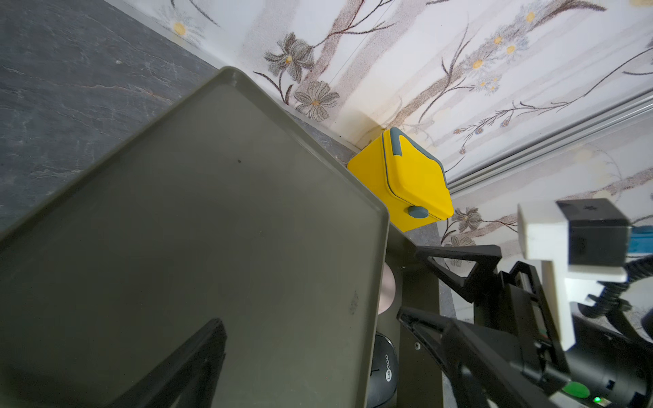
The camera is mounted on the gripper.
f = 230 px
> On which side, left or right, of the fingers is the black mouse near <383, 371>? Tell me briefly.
Easy: right.
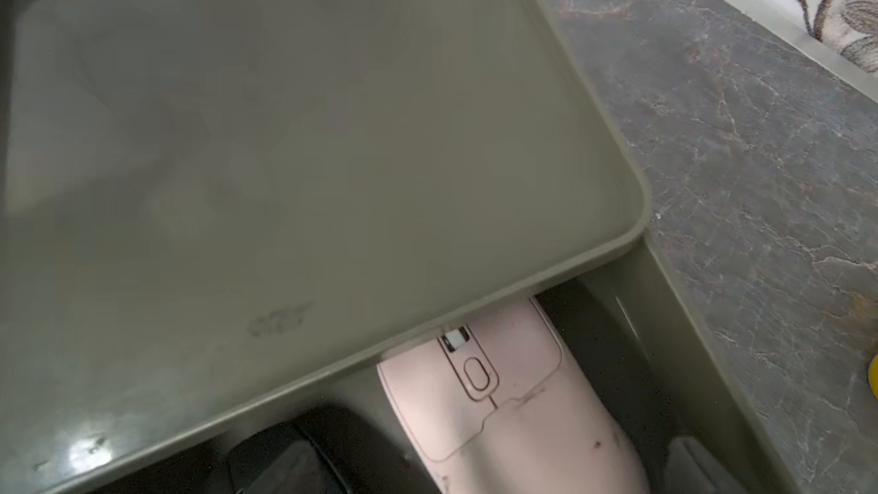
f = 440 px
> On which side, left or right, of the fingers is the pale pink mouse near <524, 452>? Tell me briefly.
Easy: right.
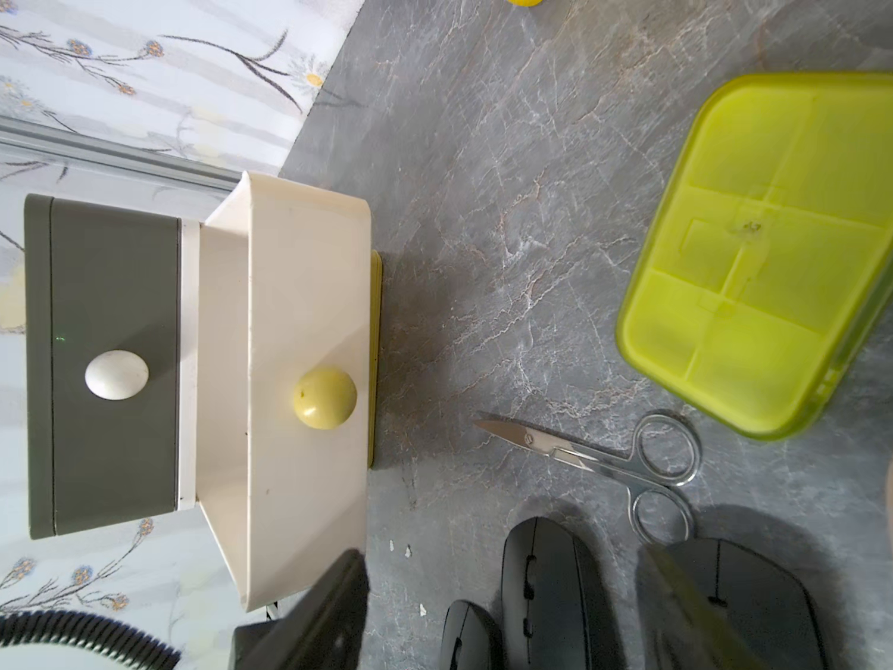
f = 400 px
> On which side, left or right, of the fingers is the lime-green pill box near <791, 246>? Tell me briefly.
Easy: right.
